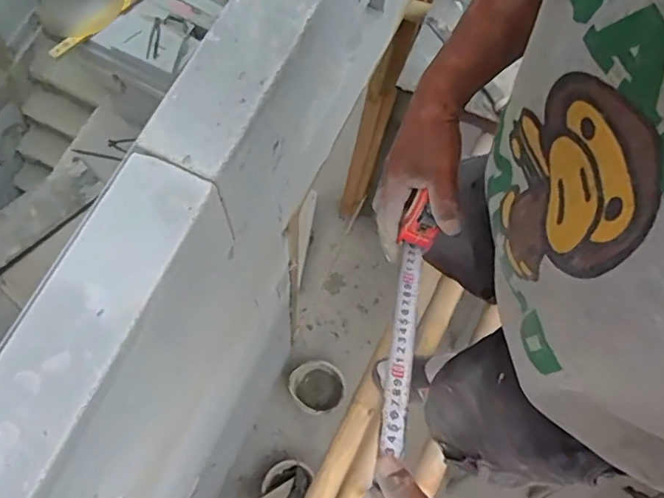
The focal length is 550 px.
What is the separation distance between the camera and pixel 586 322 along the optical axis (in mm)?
300

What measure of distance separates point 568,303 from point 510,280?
89mm

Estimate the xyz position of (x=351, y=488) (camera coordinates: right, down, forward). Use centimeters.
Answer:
(4.1, 52.1, 119.4)

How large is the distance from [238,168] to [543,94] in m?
0.383

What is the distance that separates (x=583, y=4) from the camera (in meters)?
0.262

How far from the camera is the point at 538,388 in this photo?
15.65 inches

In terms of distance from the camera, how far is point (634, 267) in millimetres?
251

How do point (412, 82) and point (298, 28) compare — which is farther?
point (412, 82)

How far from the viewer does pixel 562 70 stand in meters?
0.292

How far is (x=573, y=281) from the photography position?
0.989 feet

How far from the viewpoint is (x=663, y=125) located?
236mm

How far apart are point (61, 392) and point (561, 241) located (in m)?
0.443

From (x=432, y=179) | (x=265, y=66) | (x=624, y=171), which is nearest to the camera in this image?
(x=624, y=171)

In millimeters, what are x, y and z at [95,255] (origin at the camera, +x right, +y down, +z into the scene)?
(-238, 6, 537)

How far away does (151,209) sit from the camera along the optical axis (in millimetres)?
554

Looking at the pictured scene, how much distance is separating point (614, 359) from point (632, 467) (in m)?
0.180

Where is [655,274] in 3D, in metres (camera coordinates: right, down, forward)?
(0.137, 0.011, 0.240)

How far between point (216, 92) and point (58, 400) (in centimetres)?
35.1

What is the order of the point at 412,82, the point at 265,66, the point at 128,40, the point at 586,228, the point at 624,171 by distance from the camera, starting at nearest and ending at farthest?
the point at 624,171 → the point at 586,228 → the point at 265,66 → the point at 412,82 → the point at 128,40

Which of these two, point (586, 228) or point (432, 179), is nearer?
point (586, 228)

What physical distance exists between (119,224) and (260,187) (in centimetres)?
24.4

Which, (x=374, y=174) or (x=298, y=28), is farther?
(x=374, y=174)

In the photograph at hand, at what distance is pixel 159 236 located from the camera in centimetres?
55.0
